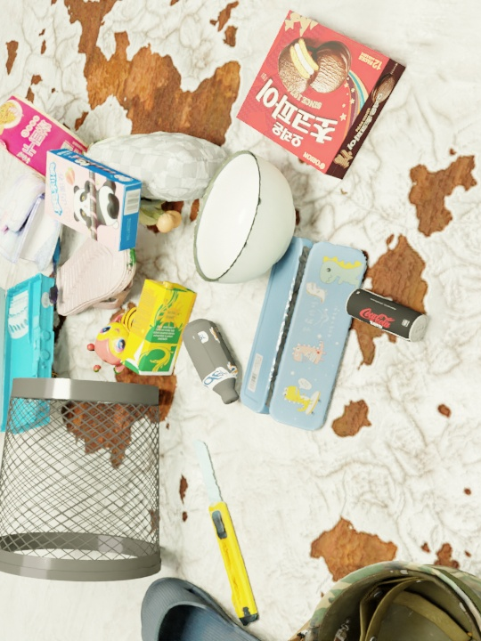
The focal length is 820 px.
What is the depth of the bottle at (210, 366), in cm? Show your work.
Endpoints: (194, 319), (233, 402)
Physical span: about 11.1 cm
Span in the image = sqrt((233 - 194)^2 + (402 - 319)^2) = 92 px
Depth = focal length * physical span / span in the image = 820 * 11.1 / 92 = 98.9 cm
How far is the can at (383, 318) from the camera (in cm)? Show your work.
Endpoints: (348, 299), (425, 331)
Physical span: about 8.7 cm
Span in the image = sqrt((425 - 348)^2 + (331 - 299)^2) = 83 px
Depth = focal length * physical span / span in the image = 820 * 8.7 / 83 = 86.0 cm
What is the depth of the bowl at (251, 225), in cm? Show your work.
Endpoints: (244, 151), (244, 282)
Physical span: about 14.9 cm
Span in the image = 282 - 151 = 131 px
Depth = focal length * physical span / span in the image = 820 * 14.9 / 131 = 93.3 cm
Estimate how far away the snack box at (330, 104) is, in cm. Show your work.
Endpoints: (348, 37), (287, 150)
Physical span: about 14.4 cm
Span in the image = sqrt((348 - 287)^2 + (150 - 37)^2) = 128 px
Depth = focal length * physical span / span in the image = 820 * 14.4 / 128 = 92.2 cm
